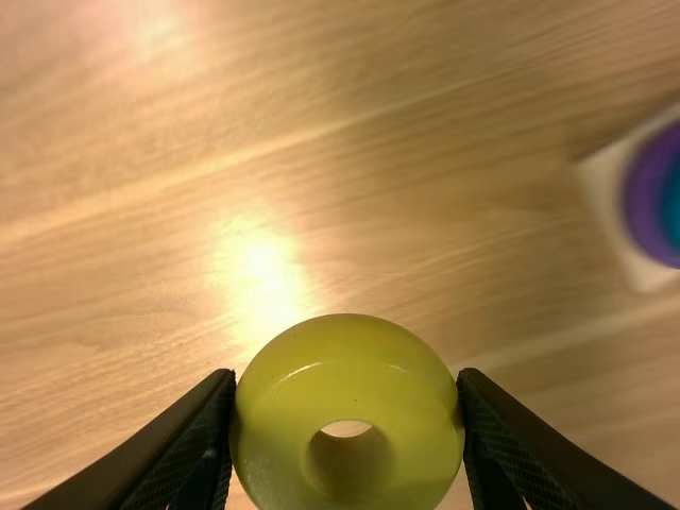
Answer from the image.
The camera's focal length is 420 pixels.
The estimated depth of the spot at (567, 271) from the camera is 24.5 cm.
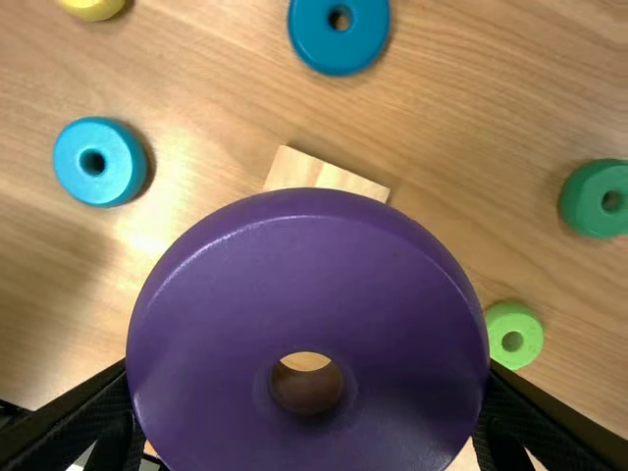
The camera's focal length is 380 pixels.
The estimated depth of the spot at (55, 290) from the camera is 30.1 cm.
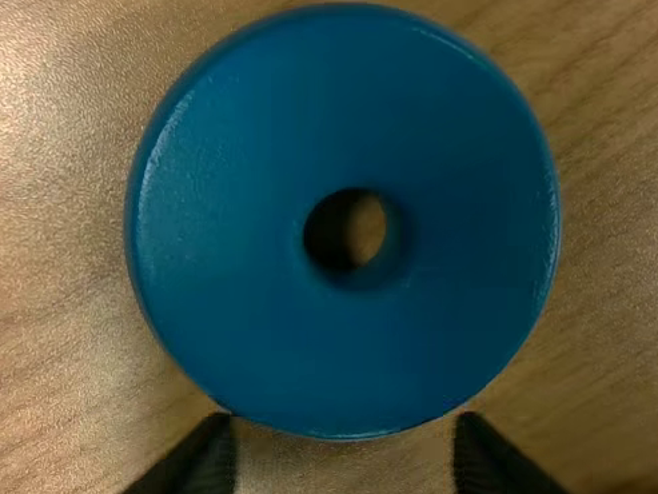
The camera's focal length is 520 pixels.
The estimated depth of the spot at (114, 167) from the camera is 8.7 cm.
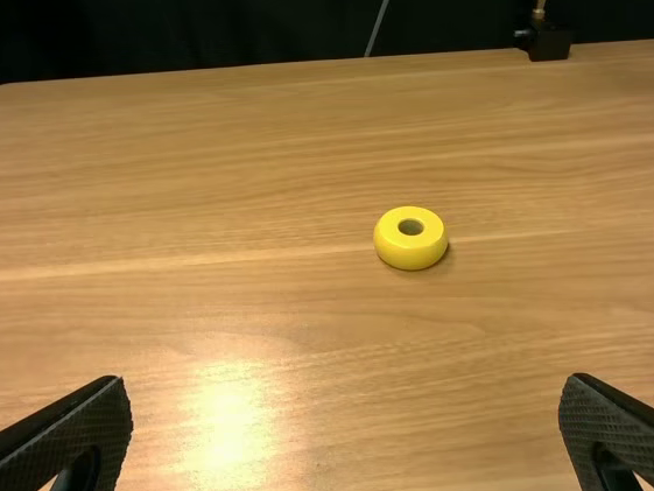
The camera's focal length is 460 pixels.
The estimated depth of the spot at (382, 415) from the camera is 22.2 cm.
